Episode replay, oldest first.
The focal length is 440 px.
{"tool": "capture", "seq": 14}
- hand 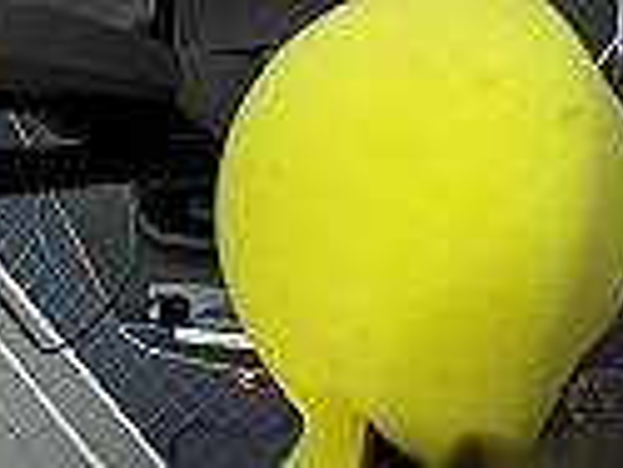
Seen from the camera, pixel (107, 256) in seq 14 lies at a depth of 50.5 cm.
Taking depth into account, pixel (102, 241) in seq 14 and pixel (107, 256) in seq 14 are 1.8 cm apart.
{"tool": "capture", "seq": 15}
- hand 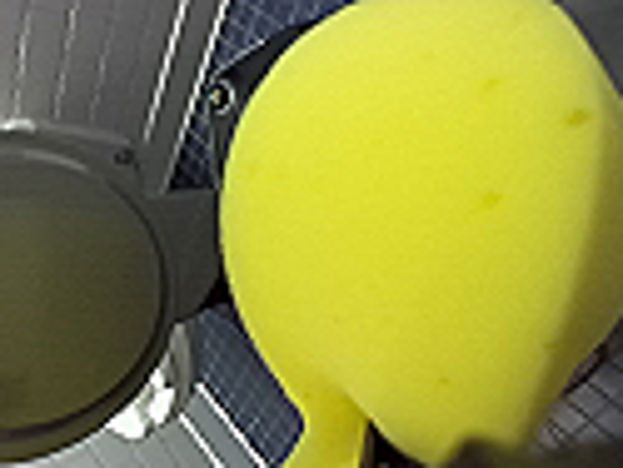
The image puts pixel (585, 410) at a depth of 71.7 cm.
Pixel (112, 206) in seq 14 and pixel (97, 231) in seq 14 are 3.7 cm apart.
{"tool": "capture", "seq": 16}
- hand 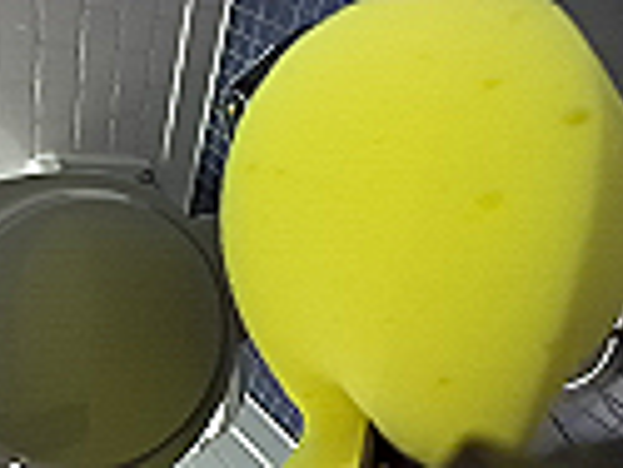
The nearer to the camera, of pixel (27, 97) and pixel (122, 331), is pixel (122, 331).
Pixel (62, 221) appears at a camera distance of 16.9 cm.
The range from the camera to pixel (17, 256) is 15.7 cm.
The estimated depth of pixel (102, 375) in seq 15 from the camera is 19.6 cm.
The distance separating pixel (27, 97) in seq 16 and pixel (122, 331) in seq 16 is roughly 88.9 cm.
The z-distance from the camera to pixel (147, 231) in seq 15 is 20.7 cm.
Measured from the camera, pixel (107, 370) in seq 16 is 17.1 cm away.
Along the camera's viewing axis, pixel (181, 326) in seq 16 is 19.2 cm out.
